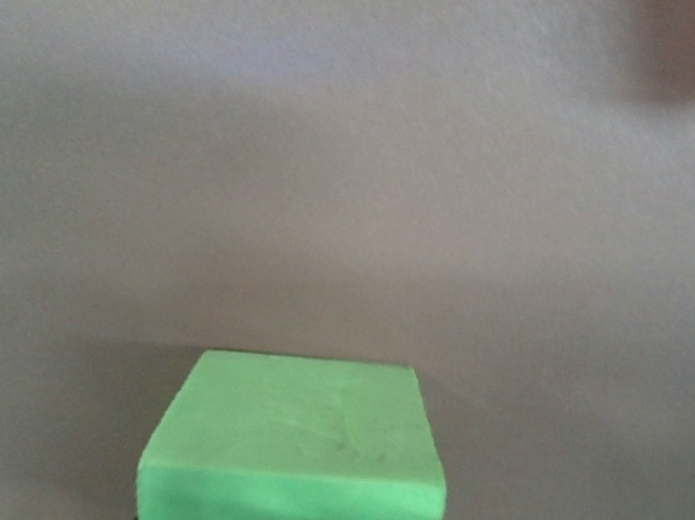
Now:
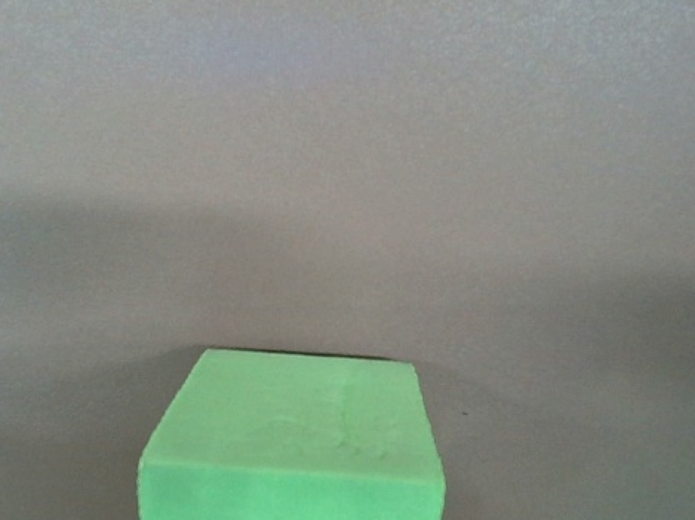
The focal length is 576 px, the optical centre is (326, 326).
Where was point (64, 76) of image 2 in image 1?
[190, 225]
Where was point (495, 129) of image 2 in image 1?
[587, 371]
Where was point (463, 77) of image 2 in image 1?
[571, 322]
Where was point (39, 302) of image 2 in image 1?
[107, 410]
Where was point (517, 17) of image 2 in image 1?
[639, 284]
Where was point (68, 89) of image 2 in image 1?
[191, 238]
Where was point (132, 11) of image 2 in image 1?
[275, 186]
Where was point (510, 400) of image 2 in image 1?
out of view
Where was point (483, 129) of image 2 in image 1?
[576, 368]
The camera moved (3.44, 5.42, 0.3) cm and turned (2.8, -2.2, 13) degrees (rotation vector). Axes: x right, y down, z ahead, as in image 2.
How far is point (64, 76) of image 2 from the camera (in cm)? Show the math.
Same point in image 1: (190, 225)
Lens distortion: small
With the camera's turn undone = (190, 225) rotated by (-2.8, 2.2, -13) degrees = (198, 284)
Parallax in y = 284 - 76 = 208 px
Pixels from centre = 284 - 326 = -42 px
Depth = (focal length * move down - pixels from centre * move ahead) / parallax = (576 * 5.42 - (-42) * 0.3) / 208 = (3121.92 - (-12.6)) / 208 = 3134.52 / 208 = 15.1 cm
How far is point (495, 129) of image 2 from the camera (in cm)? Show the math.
Same point in image 1: (587, 371)
Lens distortion: small
With the camera's turn undone = (587, 371) rotated by (-2.8, 2.2, -13) degrees = (621, 336)
Parallax in y = 336 - 129 = 207 px
Pixels from centre = 336 - 326 = 10 px
Depth = (focal length * move down - pixels from centre * move ahead) / parallax = (576 * 5.42 - 10 * 0.3) / 207 = (3121.92 - 3) / 207 = 3118.92 / 207 = 15.1 cm
